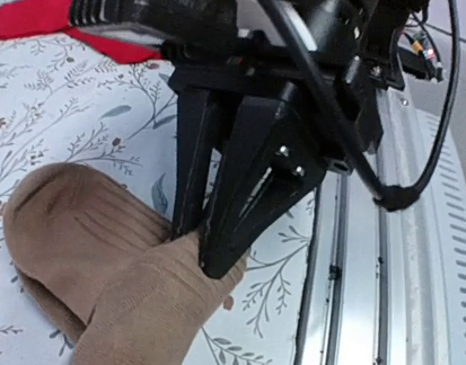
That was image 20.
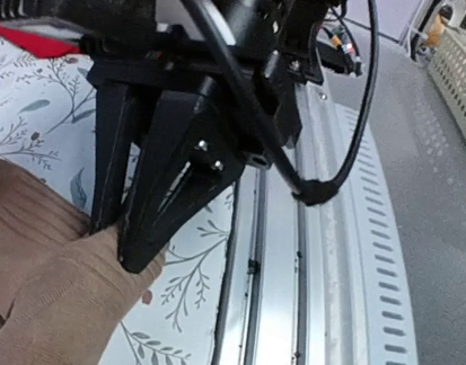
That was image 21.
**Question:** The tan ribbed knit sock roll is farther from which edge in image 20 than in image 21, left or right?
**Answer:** Left

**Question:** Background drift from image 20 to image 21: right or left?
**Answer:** Left

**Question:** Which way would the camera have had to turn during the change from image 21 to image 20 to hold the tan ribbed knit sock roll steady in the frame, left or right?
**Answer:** Right

